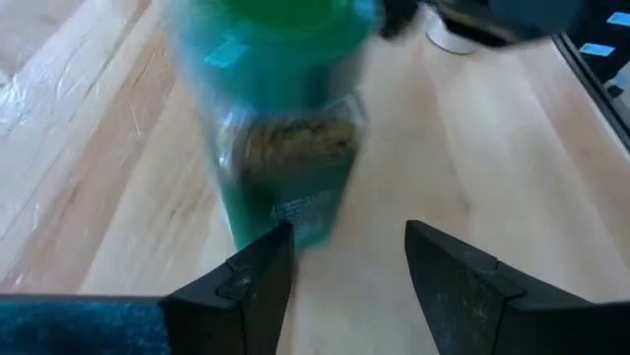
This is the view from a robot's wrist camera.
Please determine whether pixel [254, 269] is closer to the camera than pixel [534, 253].
Answer:
Yes.
Work out whether pixel [414, 275] or pixel [103, 242] is the more distant one.
Answer:
Pixel [103, 242].
which is nearer, pixel [270, 159] or pixel [15, 121]
Answer:
Pixel [270, 159].
Where along the depth axis is pixel [462, 300], counting from the camera?
Answer:
70 mm.
